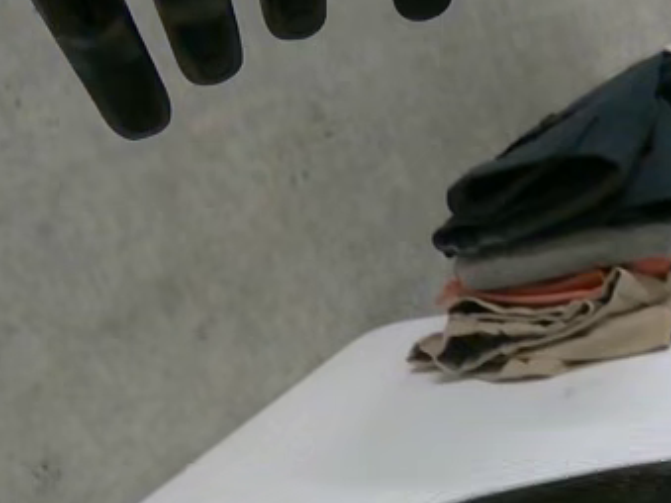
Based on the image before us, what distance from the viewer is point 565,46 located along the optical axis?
1581 mm

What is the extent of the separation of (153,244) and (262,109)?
0.231m

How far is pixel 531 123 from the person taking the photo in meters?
1.419

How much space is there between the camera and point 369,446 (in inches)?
24.79

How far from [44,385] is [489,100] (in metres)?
0.892

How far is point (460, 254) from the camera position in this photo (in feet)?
2.250

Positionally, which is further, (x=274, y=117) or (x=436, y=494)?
(x=274, y=117)

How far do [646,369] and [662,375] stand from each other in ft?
0.069

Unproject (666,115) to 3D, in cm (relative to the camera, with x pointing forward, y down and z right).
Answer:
(60.6, -11.0, 26.7)

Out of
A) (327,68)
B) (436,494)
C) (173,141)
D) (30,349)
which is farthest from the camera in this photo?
(327,68)

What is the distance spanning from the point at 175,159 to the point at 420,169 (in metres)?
0.419

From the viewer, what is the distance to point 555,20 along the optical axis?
1.559 meters

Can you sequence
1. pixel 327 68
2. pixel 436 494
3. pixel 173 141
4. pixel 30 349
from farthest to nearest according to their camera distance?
pixel 327 68 > pixel 173 141 > pixel 30 349 > pixel 436 494

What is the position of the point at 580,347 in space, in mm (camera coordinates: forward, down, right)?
(597, 76, 195)

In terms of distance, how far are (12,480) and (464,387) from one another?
0.382m

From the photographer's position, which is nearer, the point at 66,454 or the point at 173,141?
the point at 66,454

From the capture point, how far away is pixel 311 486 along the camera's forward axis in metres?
0.600

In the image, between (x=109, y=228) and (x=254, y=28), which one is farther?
(x=254, y=28)

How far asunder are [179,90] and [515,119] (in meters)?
0.712

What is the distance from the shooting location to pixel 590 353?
59.4cm

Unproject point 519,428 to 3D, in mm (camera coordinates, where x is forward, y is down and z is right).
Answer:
(547, 129, 134)

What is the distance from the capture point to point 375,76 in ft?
3.622

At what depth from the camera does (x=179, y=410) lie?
788mm
